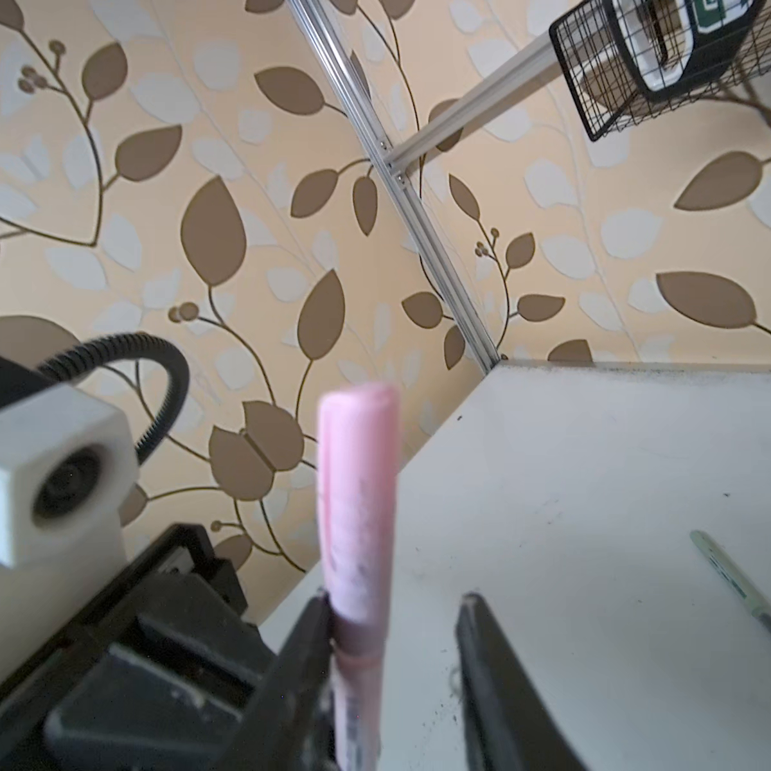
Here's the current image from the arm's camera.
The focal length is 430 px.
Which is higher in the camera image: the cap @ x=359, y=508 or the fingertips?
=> The cap @ x=359, y=508.
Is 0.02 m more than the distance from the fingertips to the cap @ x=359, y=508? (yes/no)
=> No.
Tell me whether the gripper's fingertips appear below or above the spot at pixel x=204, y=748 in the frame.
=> Above.
